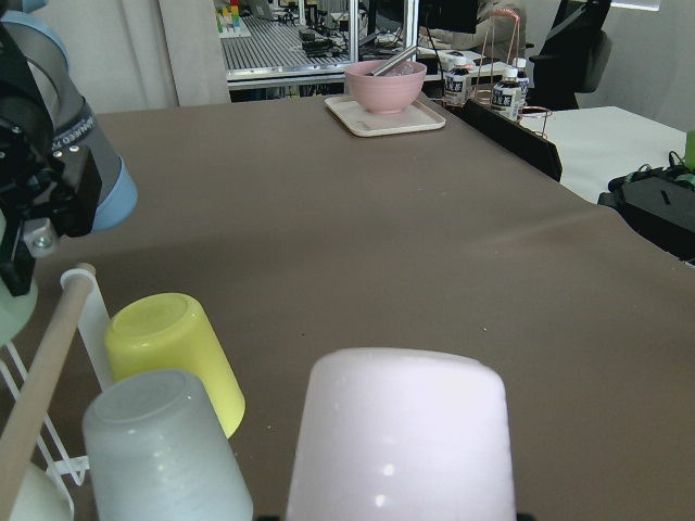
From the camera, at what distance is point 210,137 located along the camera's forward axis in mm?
1089

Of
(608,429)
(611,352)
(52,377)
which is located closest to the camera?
(52,377)

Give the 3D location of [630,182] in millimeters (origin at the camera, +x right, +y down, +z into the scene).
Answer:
(461, -125, 822)

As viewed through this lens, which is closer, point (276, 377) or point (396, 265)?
point (276, 377)

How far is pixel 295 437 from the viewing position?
1.354ft

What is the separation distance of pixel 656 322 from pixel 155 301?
49.3 centimetres

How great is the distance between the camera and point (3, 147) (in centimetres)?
25.5

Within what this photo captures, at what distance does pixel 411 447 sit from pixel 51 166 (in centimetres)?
25.9

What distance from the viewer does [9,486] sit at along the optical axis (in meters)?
0.194

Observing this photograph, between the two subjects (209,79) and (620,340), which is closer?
(620,340)

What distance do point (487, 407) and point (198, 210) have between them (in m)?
0.726

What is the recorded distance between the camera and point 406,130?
42.70 inches

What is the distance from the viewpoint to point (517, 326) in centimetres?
52.8

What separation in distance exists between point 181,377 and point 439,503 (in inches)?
7.30

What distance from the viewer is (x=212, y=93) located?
1813mm

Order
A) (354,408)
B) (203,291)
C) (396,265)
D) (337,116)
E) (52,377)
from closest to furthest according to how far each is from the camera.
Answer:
1. (354,408)
2. (52,377)
3. (203,291)
4. (396,265)
5. (337,116)

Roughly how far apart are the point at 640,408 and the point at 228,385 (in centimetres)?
34.8

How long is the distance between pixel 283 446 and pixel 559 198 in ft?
1.958

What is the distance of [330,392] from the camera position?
12.2cm

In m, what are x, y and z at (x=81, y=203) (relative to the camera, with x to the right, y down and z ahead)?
(-0.153, -0.032, 0.287)

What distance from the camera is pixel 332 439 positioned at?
0.116m

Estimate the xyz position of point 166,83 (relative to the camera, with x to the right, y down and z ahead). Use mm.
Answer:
(-638, -617, 1758)

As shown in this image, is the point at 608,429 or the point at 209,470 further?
the point at 608,429
